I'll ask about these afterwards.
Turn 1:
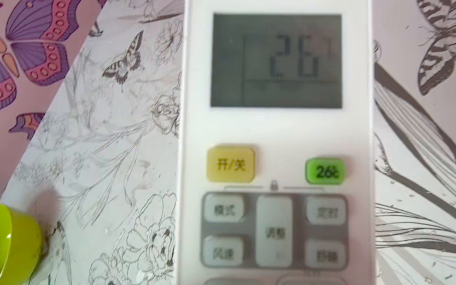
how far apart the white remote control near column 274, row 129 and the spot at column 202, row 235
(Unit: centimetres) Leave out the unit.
3.3
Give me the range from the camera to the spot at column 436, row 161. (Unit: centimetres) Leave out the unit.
21.0
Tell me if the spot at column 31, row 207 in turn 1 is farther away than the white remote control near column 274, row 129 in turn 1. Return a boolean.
true
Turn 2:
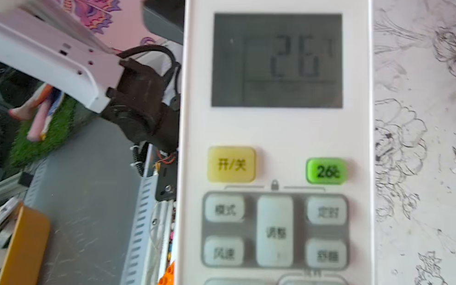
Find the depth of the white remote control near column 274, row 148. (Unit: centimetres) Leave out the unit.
8.4
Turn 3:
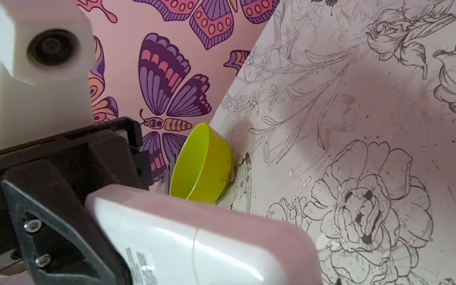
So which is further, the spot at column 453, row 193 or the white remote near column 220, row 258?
spot at column 453, row 193
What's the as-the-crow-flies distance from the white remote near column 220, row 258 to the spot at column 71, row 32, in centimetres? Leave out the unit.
12.1
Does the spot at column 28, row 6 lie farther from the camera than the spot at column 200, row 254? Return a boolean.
true
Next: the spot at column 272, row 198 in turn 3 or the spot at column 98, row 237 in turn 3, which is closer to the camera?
spot at column 98, row 237 in turn 3
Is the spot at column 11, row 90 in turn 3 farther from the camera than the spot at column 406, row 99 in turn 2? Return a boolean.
false
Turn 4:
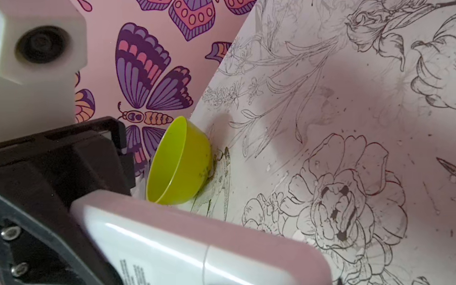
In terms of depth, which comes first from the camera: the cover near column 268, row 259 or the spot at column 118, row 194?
cover near column 268, row 259
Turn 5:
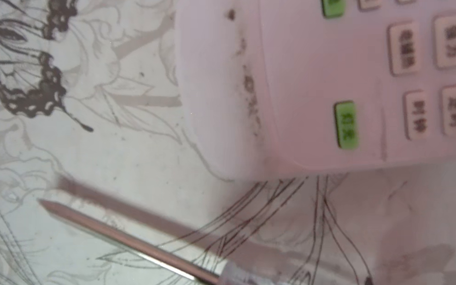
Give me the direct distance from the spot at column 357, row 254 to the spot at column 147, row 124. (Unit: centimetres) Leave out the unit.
8.2
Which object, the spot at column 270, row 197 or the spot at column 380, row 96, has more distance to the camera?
spot at column 270, row 197
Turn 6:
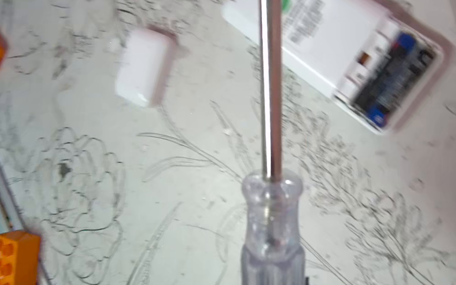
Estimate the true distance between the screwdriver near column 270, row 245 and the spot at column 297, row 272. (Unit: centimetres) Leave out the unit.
1.0
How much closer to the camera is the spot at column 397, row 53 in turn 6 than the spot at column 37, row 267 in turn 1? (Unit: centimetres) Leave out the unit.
31.9
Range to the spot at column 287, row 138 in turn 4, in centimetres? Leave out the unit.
28.9
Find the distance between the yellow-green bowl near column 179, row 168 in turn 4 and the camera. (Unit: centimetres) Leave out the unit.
37.2
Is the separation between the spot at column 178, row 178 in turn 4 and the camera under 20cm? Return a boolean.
false
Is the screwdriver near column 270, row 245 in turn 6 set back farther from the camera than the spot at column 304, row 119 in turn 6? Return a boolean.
false
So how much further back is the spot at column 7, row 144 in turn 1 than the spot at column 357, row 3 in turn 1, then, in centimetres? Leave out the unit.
54.1
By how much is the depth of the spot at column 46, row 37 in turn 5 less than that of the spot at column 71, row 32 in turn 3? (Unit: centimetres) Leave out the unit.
3.6
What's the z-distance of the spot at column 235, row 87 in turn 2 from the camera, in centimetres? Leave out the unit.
8.7
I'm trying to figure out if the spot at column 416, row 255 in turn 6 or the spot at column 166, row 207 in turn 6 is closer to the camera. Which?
spot at column 416, row 255 in turn 6
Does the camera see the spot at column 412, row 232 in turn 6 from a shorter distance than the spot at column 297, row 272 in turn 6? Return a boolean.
false
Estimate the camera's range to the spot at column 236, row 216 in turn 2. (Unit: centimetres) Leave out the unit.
8.5
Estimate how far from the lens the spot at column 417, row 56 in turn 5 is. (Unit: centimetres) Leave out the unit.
6.7
